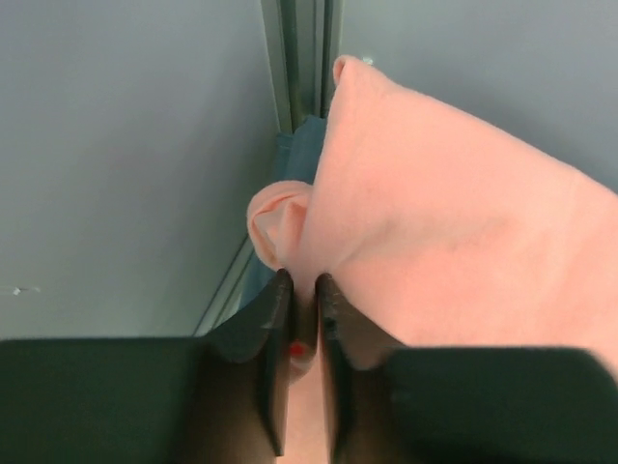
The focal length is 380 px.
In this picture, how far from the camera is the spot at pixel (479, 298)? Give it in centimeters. 18.5 cm
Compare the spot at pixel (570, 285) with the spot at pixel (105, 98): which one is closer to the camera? The spot at pixel (105, 98)
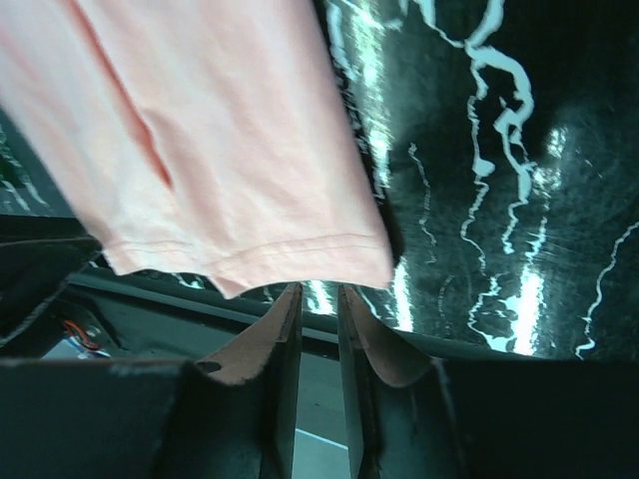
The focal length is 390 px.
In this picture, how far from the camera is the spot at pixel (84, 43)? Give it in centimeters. 19.3 cm
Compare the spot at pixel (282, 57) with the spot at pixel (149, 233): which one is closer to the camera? The spot at pixel (282, 57)
